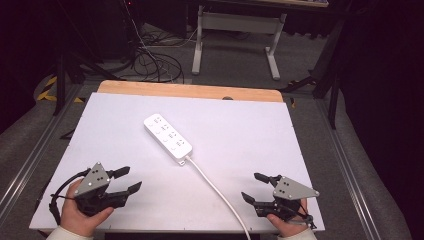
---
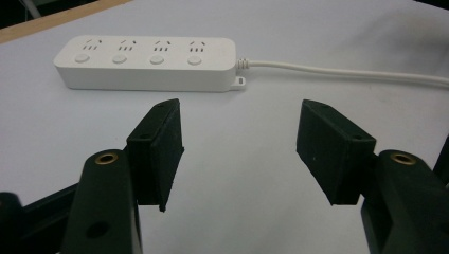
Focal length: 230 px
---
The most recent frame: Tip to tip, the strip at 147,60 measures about 20 centimetres.
